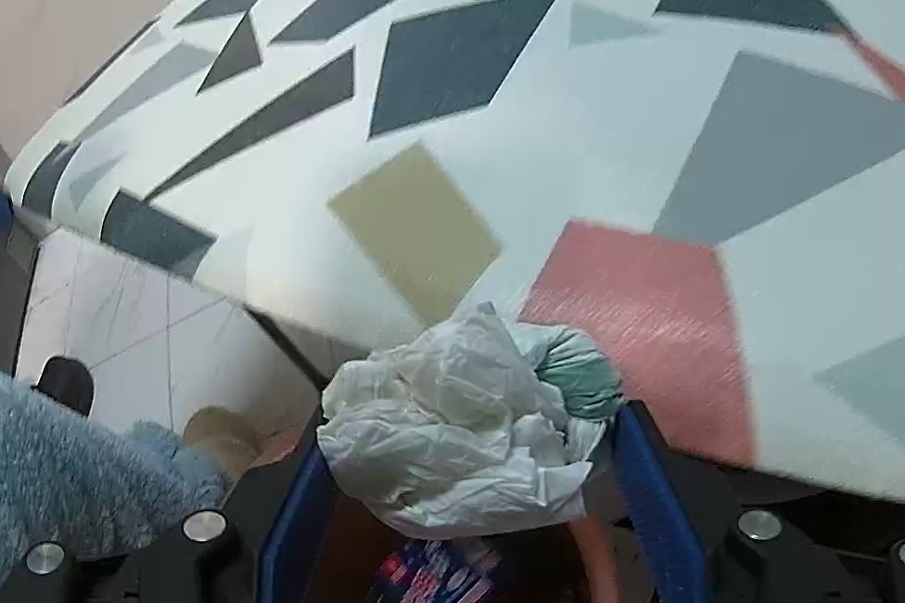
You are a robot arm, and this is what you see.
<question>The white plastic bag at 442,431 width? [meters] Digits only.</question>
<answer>0.047</answer>
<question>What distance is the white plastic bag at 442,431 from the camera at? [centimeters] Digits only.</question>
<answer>10.1</answer>
